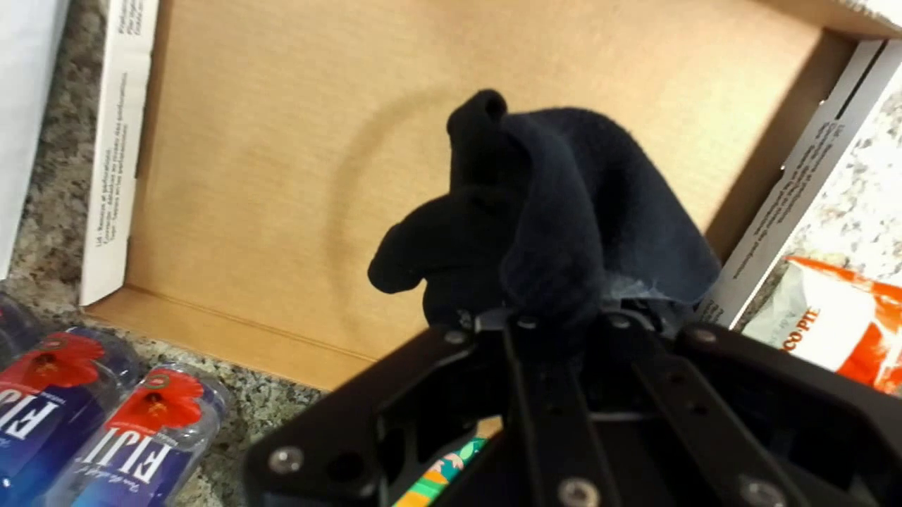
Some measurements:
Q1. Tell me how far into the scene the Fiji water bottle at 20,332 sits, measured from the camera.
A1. About 13.9 inches

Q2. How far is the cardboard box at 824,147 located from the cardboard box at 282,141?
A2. About 12.9 inches

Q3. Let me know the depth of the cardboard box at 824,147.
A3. About 12.0 inches

